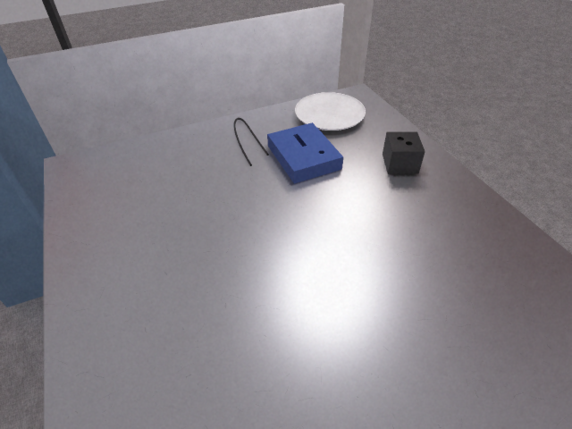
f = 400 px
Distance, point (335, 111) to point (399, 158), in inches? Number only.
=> 13.8
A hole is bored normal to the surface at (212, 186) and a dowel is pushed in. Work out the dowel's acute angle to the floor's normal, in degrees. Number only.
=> 0
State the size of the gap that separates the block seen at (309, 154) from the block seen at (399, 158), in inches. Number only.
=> 4.7
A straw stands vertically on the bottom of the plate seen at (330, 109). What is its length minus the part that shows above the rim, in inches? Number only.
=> 0.8
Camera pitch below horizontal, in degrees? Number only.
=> 45
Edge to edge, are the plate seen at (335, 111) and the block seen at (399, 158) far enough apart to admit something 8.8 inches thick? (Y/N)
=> N
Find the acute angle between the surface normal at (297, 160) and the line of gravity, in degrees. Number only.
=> 0
